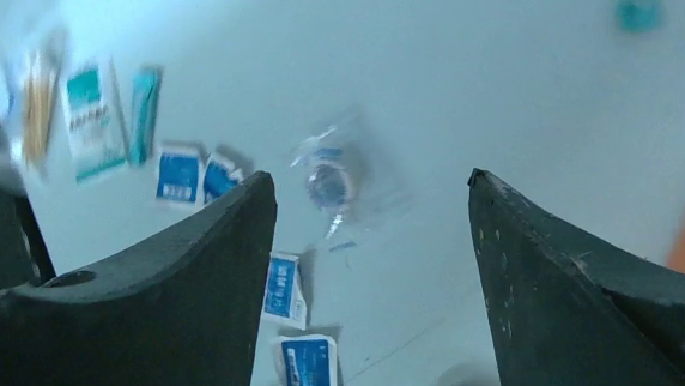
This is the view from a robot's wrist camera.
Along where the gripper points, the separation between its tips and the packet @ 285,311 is 4.5cm.
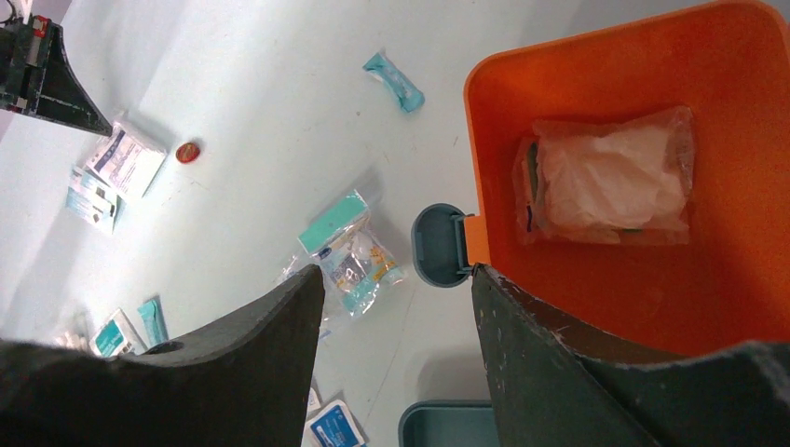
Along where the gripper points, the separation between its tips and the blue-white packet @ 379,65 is 29.3cm.
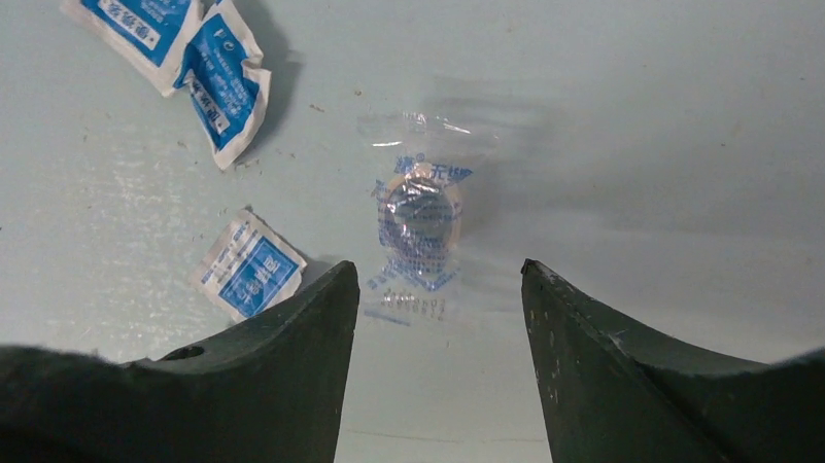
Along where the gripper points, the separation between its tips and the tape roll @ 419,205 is 3.1cm.
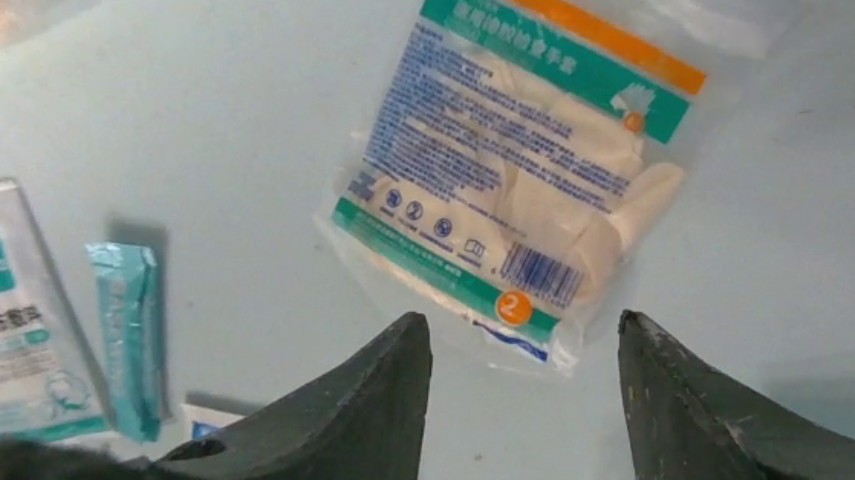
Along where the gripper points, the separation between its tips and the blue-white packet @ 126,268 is 5.6cm.
